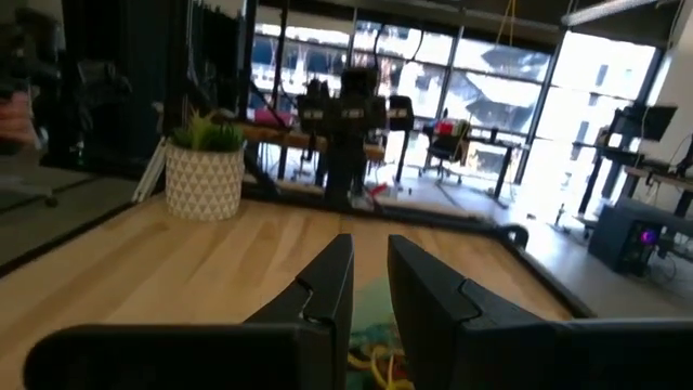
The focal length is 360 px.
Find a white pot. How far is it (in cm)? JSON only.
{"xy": [203, 172], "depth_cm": 58.8}
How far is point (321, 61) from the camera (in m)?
4.409
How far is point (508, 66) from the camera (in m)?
4.404
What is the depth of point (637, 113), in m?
3.386
